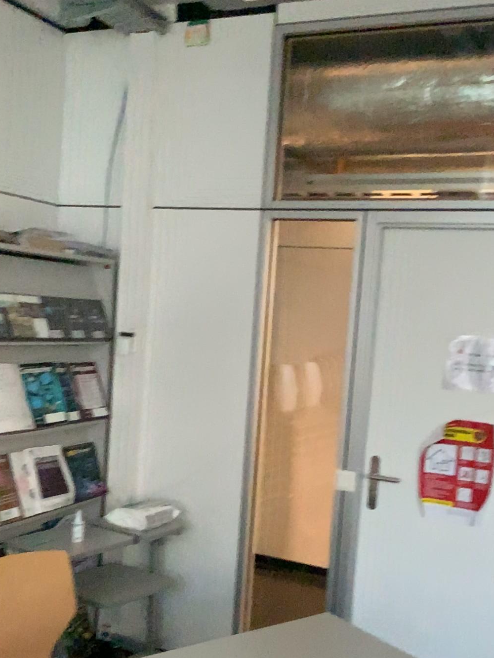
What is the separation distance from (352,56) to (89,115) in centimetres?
129

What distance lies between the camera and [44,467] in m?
3.42

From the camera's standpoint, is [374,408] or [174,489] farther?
[174,489]

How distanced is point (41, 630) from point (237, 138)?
2158 mm

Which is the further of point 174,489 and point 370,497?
point 174,489

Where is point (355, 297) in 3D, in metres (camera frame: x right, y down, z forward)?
(0.46, -0.13, 3.30)

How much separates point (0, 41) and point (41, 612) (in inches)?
95.2

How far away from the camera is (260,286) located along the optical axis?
3496 millimetres

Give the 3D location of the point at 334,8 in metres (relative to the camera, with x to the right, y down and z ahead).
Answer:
(0.35, -1.27, 3.19)

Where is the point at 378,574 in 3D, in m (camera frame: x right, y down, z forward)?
(0.55, 1.04, 3.24)

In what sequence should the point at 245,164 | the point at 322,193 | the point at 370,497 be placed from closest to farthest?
the point at 370,497 → the point at 245,164 → the point at 322,193

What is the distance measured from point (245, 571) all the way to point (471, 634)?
103 centimetres

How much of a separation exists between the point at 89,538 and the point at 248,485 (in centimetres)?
74

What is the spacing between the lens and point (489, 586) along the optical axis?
304 centimetres

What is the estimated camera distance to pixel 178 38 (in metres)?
3.67

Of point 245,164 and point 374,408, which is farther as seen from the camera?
point 245,164

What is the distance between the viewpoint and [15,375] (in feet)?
10.5

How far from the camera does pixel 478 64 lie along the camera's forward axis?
329 centimetres

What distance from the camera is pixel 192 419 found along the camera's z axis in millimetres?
3614

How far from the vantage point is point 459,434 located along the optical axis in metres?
3.10

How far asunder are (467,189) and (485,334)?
3.04 feet

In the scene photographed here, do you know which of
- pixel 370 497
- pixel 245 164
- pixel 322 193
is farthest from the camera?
pixel 322 193

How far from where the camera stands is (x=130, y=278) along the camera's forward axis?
3.73 meters
